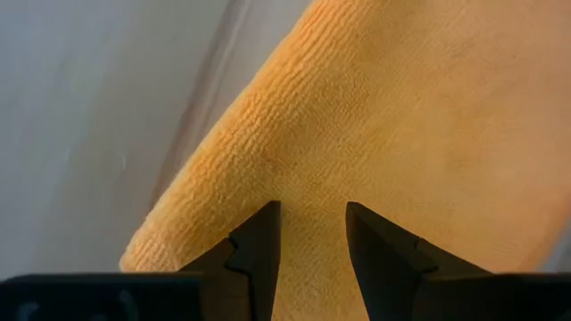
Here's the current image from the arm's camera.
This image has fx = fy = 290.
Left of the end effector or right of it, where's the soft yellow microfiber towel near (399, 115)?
Right
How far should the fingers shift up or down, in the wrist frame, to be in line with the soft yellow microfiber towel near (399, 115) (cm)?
3.4 centimetres up
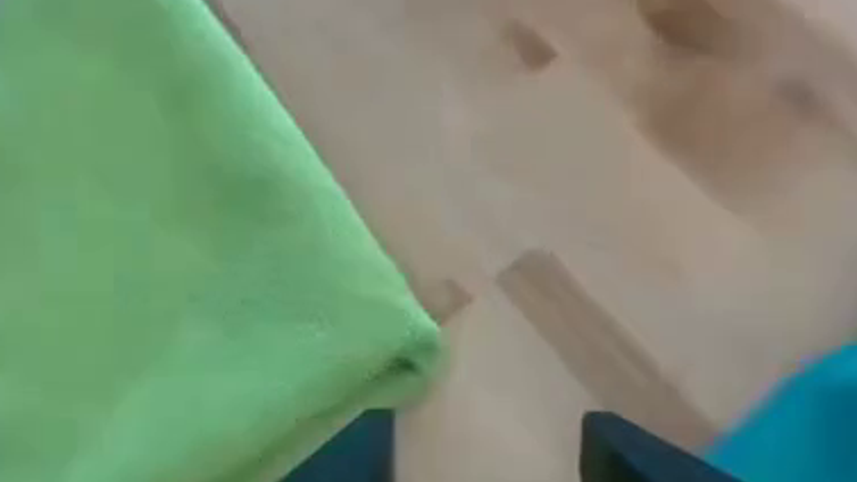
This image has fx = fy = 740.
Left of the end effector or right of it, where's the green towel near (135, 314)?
Left
